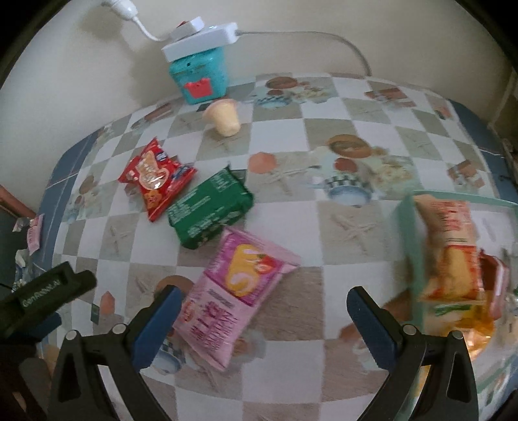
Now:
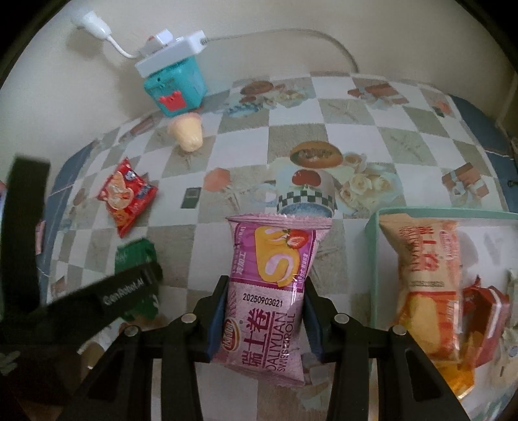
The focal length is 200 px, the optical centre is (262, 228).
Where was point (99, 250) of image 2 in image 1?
[120, 237]
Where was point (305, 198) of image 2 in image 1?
[348, 181]
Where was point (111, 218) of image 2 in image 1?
[134, 203]
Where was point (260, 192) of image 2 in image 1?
[308, 176]
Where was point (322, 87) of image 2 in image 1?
[342, 87]
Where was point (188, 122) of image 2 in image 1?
[226, 107]
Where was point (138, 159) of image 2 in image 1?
[162, 143]
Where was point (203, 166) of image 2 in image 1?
[244, 150]
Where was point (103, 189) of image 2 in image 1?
[129, 170]
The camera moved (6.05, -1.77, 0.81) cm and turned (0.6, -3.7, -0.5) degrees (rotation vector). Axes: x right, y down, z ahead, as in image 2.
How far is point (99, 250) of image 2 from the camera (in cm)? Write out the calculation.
In image 1: (120, 237)
Lens distortion: too large to triangulate
Depth: about 20.2 cm
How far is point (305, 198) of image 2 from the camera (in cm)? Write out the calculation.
In image 1: (348, 181)
Lens distortion: too large to triangulate
Depth: about 17.1 cm
